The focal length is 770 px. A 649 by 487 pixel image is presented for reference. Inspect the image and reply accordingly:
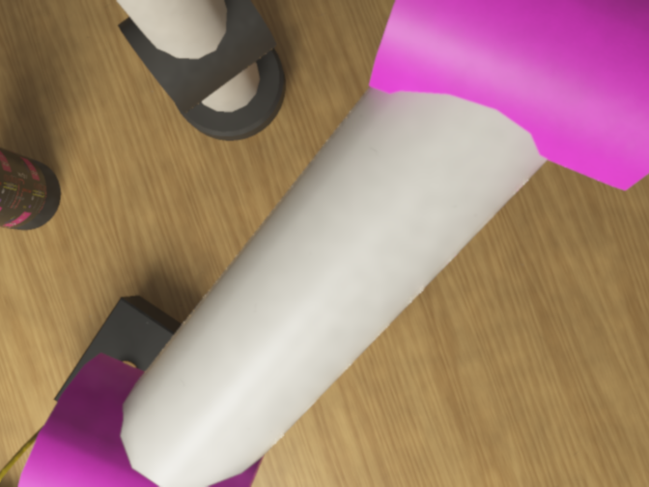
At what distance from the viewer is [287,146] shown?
81.3cm

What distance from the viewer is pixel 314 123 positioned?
81.3 centimetres

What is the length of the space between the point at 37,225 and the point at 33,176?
7.5 centimetres

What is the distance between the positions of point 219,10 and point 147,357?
1.108 feet

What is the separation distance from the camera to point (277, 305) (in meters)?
0.289

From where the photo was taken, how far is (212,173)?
81.5cm

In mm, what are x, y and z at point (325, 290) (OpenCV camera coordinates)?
(1, 17, 281)

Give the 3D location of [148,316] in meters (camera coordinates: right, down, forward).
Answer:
(-0.169, 0.070, 0.744)

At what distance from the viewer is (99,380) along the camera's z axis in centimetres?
35.6

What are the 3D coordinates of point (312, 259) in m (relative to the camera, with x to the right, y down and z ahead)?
(-0.004, 0.006, 0.279)

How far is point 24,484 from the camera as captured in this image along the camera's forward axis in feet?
1.106

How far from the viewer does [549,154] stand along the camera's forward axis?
0.257 metres

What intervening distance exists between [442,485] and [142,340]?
0.338 meters

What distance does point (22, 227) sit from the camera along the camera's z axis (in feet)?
2.592

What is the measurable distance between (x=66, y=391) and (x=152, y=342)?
1.313 ft

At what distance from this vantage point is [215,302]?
31.2 cm

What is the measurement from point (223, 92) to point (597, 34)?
1.701 ft

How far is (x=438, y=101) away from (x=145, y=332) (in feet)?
1.809
